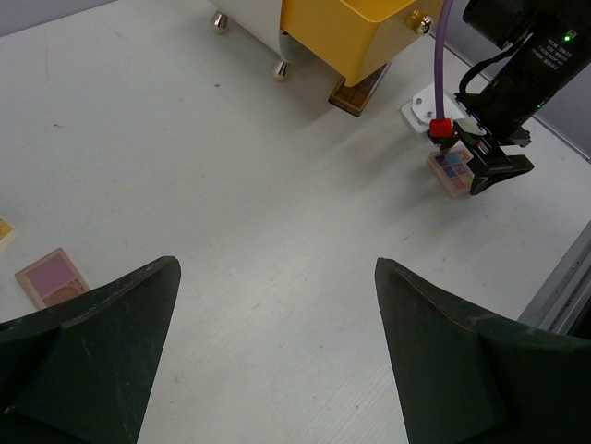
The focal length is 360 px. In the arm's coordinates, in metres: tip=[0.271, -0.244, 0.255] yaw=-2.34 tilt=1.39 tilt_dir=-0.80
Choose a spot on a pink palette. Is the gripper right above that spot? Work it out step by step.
Pink palette: pixel (53, 277)
Where the gripper would land: (239, 358)
Offset right in the image ≈ -0.188 m
Offset up in the image ≈ 0.066 m
Image right, in the arm's axes = (cos(yaw), sin(yaw)) = (cos(-2.34), sin(-2.34)) = (-0.696, -0.718)
Image up, in the arm's axes = (-sin(yaw), cos(yaw)) = (0.718, -0.696)
Move = offset right × image right + offset up × image up = -0.188 × (-0.696, -0.718) + 0.066 × (0.718, -0.696) = (0.178, 0.089) m
New position = tip + move = (0.271, -0.244) + (0.178, 0.089) = (0.449, -0.155) m
Distance to move = √(0.178² + 0.089²) = 0.199 m
Lined up (within 0.02 m)? 0.199 ≥ 0.02, so no
